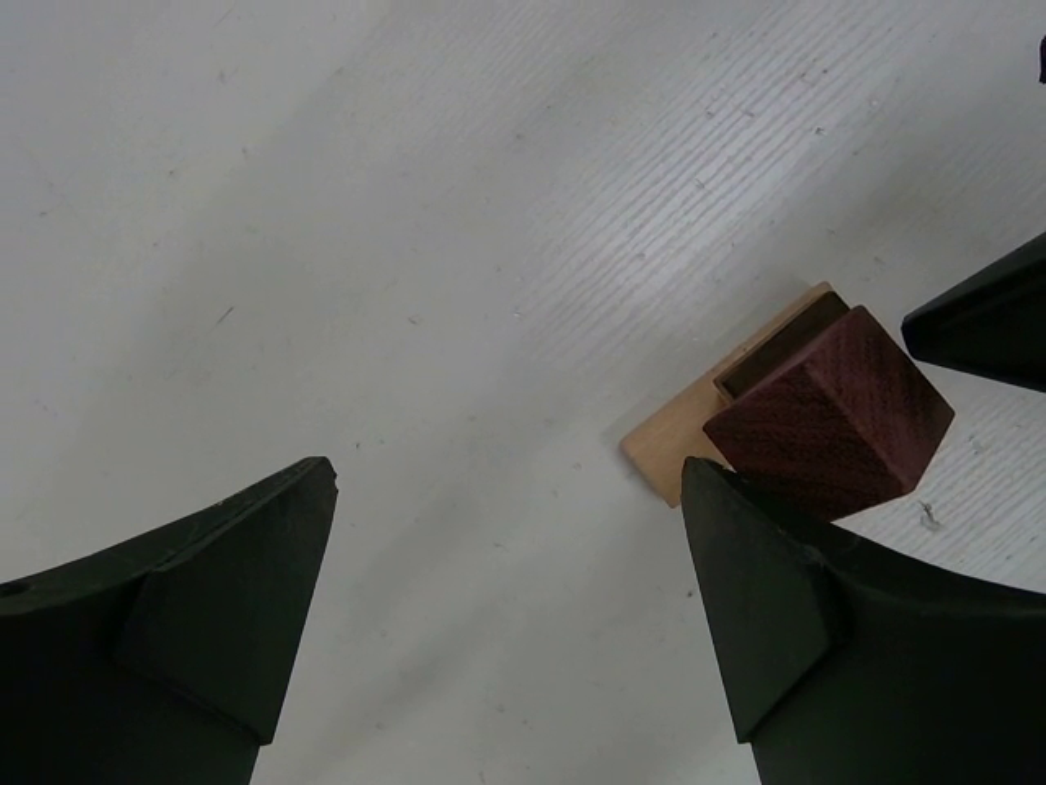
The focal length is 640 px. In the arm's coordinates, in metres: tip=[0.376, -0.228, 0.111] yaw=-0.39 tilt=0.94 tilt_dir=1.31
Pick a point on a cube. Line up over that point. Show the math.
Cube: at (826, 411)
Spot straight below the gripper: (556, 453)
Error right in the picture: about 0.065 m
Error up in the picture: about 0.013 m
Picture right, in the arm's axes = (cos(yaw), sin(yaw)) = (cos(-0.39), sin(-0.39)) = (0.925, -0.380)
Picture up, in the arm's axes = (-sin(yaw), cos(yaw)) = (0.380, 0.925)
Move = error right * picture right + error up * picture up = 0.065 * (0.925, -0.380) + 0.013 * (0.380, 0.925) = (0.065, -0.013) m
Goal = tip + move = (0.376, -0.228) + (0.065, -0.013) = (0.441, -0.241) m
Length of the move = sqrt(0.065^2 + (-0.013)^2) = 0.066 m
Lined up to begin with (within 0.02 m)? 0.066 >= 0.02, so no
